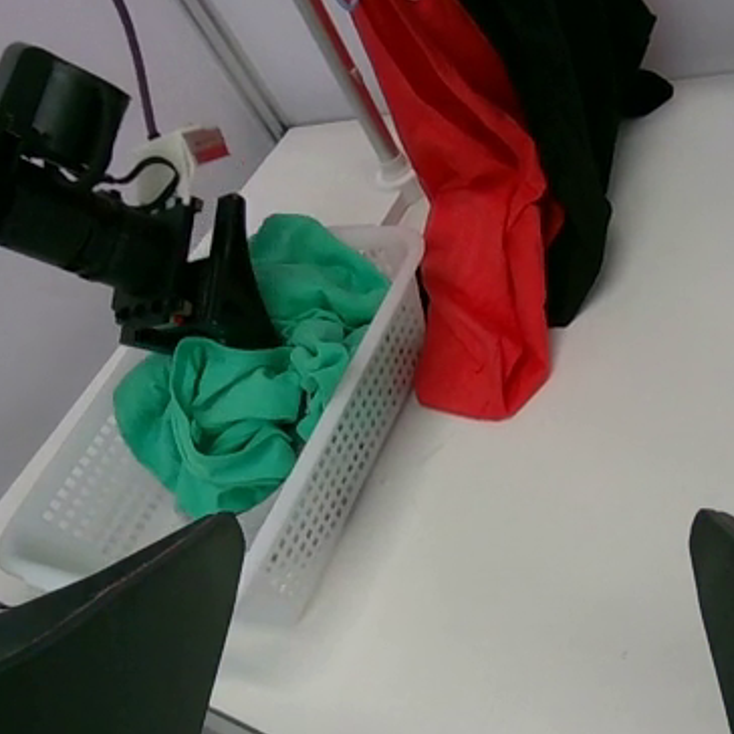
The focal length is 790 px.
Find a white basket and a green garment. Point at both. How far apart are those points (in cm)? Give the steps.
White basket: pixel (93, 509), depth ≈ 66.1 cm
Green garment: pixel (218, 418), depth ≈ 57.4 cm
Gap across the image ≈ 15.4 cm
Depth gap = 66.1 - 57.4 = 8.7 cm
Straight-line distance = √(gap across the image² + depth gap²) = √(15.4² + 8.7²) = 17.7 cm
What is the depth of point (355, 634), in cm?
54.8
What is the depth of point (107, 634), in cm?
9.7
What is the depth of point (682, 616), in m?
0.464
